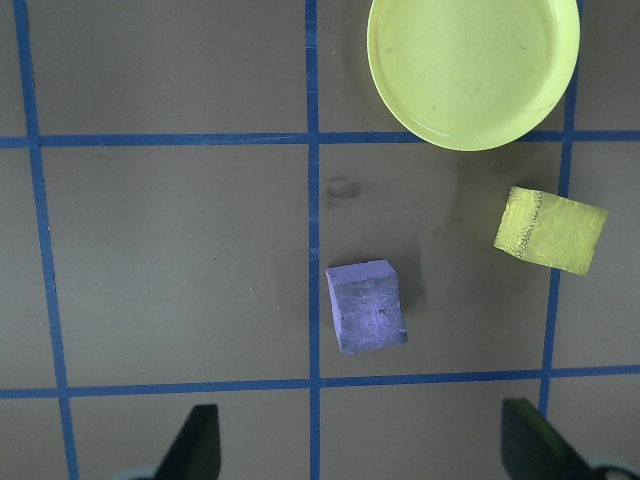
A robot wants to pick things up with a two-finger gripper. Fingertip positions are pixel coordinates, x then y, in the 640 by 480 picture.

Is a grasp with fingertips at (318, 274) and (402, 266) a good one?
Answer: Yes

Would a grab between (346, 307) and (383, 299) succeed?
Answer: No

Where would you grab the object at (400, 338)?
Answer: [[323, 310], [406, 296]]

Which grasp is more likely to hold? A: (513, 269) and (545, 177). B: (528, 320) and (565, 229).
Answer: A

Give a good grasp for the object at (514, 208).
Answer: [[538, 269], [553, 185]]

